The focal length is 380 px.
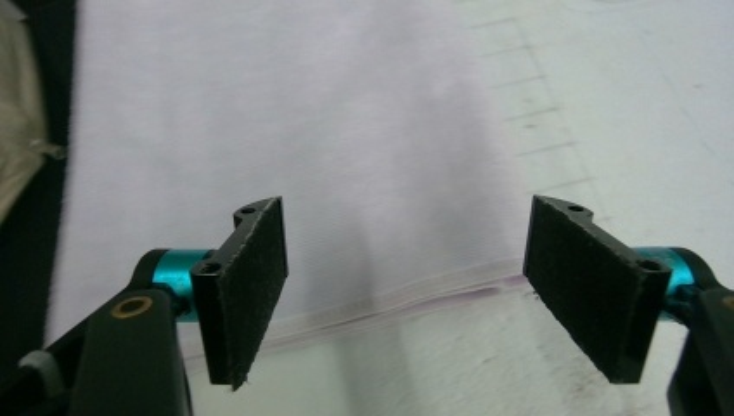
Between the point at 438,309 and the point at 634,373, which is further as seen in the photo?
the point at 438,309

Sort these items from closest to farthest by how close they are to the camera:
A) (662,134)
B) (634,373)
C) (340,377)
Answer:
(634,373) < (340,377) < (662,134)

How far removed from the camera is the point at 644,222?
16.6 cm

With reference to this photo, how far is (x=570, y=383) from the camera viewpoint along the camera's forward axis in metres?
0.145

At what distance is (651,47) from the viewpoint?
18.9cm

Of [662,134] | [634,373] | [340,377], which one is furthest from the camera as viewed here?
[662,134]

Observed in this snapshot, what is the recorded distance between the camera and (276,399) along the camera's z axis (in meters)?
0.148

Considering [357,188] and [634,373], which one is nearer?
[634,373]

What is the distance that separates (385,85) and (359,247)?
0.269ft

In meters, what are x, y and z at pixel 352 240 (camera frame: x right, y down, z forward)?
(-0.006, 0.014, 0.168)

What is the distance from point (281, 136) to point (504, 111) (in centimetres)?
10.9

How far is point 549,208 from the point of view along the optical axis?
95 millimetres

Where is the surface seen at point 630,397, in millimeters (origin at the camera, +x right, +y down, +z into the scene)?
(101, 73, 143)

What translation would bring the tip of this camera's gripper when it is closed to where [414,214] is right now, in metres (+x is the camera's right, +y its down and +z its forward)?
(0.013, -0.004, 0.058)

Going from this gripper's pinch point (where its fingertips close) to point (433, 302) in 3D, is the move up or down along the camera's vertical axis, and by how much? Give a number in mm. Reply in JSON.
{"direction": "down", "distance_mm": 33}

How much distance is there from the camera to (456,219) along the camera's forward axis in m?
0.169

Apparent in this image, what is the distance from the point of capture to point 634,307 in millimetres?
68

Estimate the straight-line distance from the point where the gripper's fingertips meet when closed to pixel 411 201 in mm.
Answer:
62

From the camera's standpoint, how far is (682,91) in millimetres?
183

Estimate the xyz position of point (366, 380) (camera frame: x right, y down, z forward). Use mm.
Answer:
(0, 68, 149)

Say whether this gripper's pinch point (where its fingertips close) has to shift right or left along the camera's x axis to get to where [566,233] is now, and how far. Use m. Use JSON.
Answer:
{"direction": "right", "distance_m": 0.038}

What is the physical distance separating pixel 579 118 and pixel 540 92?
2.2cm

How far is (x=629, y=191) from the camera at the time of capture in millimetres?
170

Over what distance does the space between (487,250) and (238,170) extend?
0.120 meters

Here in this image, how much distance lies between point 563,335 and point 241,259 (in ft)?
0.445

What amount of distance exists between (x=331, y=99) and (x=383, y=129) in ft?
0.100

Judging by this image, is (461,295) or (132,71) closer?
(461,295)
